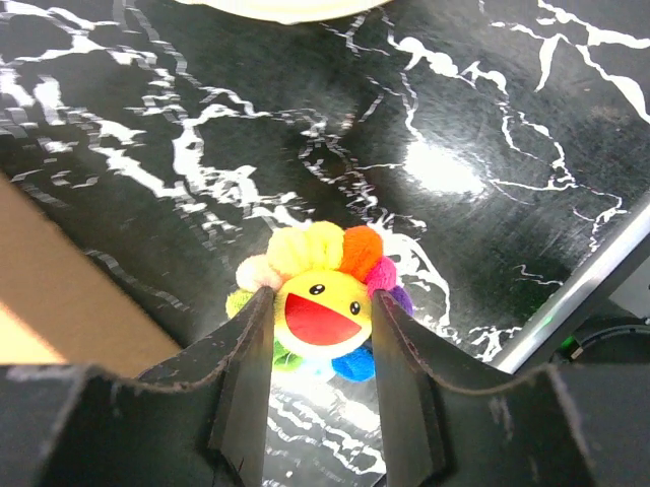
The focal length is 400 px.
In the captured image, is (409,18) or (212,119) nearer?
(409,18)

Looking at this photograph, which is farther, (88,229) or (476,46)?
(88,229)

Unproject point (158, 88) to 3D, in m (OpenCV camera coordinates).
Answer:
(-0.086, -0.081, 0.200)

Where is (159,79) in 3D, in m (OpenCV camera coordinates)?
(-0.085, -0.085, 0.199)

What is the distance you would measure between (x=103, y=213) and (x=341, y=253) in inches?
6.23

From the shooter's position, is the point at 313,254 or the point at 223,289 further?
the point at 223,289

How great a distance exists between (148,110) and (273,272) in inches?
4.83

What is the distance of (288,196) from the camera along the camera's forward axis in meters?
0.21

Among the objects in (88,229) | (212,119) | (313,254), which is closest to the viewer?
(313,254)

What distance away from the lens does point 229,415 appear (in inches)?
2.78

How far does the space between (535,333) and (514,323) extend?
0.046ft

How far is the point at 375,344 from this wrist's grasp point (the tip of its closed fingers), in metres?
0.03

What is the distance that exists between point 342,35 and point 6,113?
0.607 feet

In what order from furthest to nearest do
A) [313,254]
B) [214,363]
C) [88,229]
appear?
[88,229] > [313,254] > [214,363]

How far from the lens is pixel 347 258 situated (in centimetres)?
14.6

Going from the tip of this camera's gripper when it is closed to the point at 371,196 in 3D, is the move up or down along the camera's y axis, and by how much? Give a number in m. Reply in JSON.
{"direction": "up", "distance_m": 0.046}

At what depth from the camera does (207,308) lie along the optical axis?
9.50 inches

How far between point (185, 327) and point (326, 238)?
145 millimetres

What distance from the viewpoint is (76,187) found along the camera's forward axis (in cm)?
22.3

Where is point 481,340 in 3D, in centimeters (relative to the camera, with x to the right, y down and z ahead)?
(8.9, 5.4, 23.1)

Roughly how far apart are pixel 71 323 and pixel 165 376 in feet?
0.54

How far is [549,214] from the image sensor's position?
20.2 centimetres

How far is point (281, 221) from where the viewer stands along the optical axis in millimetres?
218

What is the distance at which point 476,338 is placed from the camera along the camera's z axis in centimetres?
23.0

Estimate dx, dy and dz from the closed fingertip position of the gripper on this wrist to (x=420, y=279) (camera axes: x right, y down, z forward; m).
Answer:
(0.053, -0.002, 0.072)

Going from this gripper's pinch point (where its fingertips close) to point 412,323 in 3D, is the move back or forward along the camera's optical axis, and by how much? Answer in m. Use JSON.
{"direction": "back", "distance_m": 0.042}

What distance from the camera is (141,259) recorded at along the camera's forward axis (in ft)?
0.77
